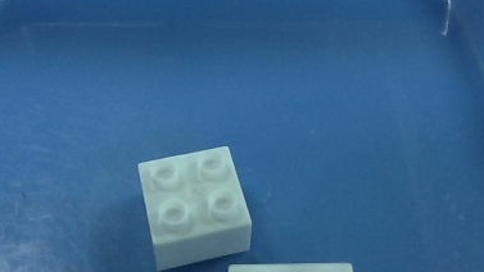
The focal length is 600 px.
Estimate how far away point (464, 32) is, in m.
0.279
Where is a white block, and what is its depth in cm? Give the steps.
Position in the image: (198, 214)
Opposite edges: (185, 154), (206, 258)
Apparent size = √((206 − 185)² + (258 − 154)²) = 106 px
Physical size ≈ 3.6 cm
Depth = focal length × physical size / apparent size = 600 × 3.6 / 106 = 20.4 cm
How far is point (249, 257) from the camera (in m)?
0.205
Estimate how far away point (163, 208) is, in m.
0.191
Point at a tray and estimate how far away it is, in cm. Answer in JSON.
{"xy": [383, 63], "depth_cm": 26.7}
